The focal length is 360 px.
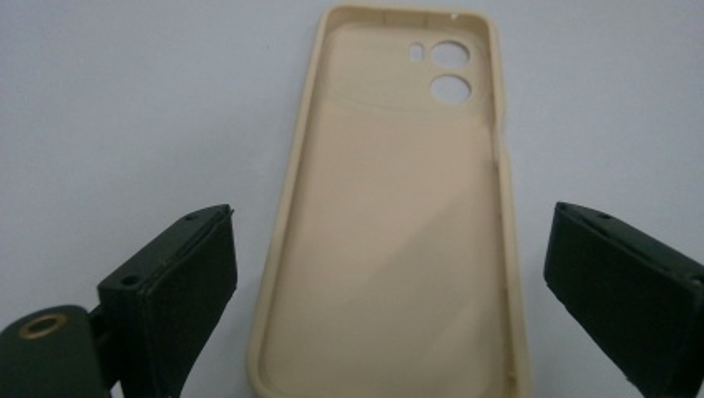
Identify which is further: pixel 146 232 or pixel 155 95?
pixel 155 95

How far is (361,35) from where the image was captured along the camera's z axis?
0.174m

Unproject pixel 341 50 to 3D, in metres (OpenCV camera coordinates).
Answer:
(-0.005, -0.070, 0.171)

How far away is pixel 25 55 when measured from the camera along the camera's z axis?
0.171 metres

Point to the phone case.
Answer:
(391,224)

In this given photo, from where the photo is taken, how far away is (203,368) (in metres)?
0.112

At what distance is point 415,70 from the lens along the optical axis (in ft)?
0.543

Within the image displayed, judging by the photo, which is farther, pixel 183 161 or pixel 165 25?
pixel 165 25

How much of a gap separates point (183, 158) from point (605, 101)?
184 millimetres

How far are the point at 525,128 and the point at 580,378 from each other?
0.316ft

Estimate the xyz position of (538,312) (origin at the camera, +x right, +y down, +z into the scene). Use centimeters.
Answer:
(6.3, 3.9, 12.0)

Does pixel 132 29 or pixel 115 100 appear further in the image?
pixel 132 29

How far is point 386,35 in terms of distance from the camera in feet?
0.574

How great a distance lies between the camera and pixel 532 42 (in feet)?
0.574

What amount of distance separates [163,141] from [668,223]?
200mm

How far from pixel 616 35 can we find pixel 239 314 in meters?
0.215

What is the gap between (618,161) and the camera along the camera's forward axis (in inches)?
5.71

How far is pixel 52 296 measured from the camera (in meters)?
0.121
